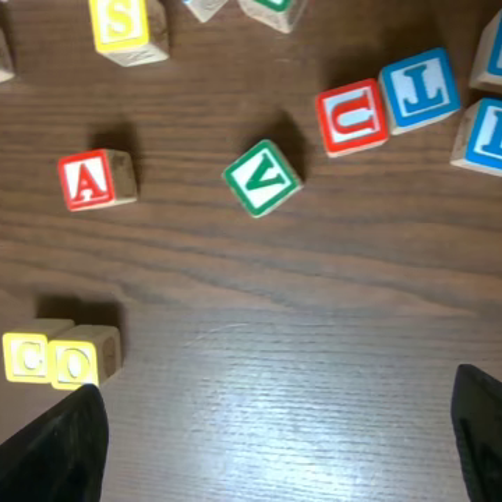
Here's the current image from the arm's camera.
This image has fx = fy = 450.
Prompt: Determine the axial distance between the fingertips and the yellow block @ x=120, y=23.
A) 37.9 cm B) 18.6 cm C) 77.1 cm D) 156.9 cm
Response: B

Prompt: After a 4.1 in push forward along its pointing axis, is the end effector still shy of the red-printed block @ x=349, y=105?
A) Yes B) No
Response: A

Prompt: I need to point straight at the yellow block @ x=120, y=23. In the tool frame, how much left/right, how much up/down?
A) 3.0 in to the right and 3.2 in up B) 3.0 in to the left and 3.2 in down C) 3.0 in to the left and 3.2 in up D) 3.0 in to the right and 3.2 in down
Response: C

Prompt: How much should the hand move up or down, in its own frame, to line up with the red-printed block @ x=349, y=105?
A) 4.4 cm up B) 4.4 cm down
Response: A

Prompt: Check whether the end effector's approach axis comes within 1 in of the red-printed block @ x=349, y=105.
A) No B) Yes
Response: A

